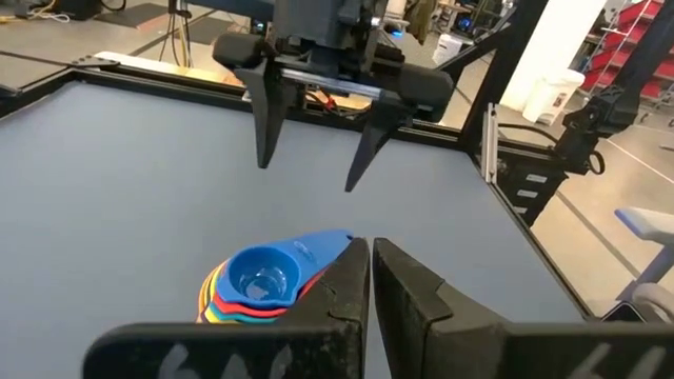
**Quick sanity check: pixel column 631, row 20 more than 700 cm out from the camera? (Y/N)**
N.

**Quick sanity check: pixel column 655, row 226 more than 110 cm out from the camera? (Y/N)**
N.

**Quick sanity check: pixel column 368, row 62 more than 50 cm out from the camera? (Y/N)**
N.

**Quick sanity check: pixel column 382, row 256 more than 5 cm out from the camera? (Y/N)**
Y.

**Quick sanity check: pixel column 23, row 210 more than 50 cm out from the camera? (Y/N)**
N.

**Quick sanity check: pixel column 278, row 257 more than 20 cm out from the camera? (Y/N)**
Y.

